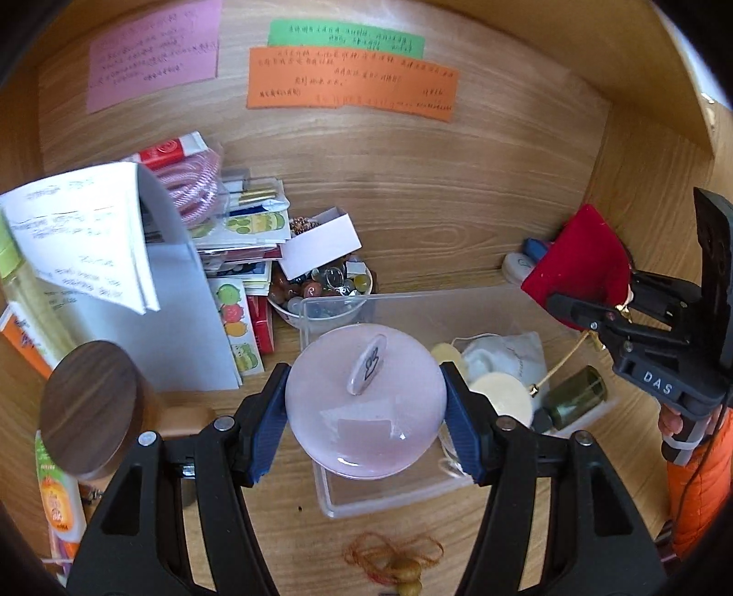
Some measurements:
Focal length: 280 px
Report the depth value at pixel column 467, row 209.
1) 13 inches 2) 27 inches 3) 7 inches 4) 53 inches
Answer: 1)
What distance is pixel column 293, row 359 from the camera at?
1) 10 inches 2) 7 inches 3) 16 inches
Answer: 1)
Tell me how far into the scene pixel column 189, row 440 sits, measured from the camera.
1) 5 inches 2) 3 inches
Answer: 2)
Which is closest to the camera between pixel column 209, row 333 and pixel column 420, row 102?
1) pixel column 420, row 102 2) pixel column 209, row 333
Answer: 2)
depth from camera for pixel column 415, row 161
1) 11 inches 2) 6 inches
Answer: 1)
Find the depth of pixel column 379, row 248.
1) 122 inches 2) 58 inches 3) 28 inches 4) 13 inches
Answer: 4)
